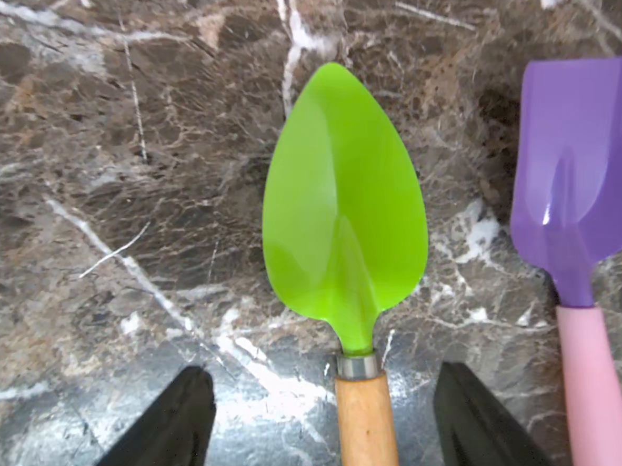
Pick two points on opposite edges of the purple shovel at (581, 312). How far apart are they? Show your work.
True size ≈ 16.2 cm
Edges: (573, 459), (597, 59)
Size in pixels = √((597 − 573)² + (459 − 59)²) = 401 px
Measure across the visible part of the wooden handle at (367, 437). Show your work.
True size ≈ 2.1 cm
Edges: (340, 441), (394, 435)
Size in pixels = √((394 − 340)² + (441 − 435)²) = 54 px
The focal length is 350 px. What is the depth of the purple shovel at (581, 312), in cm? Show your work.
Depth = focal length × true size ÷ size in pixels = 350 × 16.2 ÷ 401 = 14.1 cm
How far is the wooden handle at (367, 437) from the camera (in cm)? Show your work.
Depth = focal length × true size ÷ size in pixels = 350 × 2.1 ÷ 54 = 13.6 cm
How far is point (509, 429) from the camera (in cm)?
6.9
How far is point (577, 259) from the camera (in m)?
0.161
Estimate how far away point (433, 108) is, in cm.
16.8
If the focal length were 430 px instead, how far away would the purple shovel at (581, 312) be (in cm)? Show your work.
Depth = focal length × true size ÷ size in pixels = 430 × 16.2 ÷ 401 = 17.4 cm
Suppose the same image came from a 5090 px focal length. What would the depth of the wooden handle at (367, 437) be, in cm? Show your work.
Depth = focal length × true size ÷ size in pixels = 5090 × 2.1 ÷ 54 = 197.9 cm
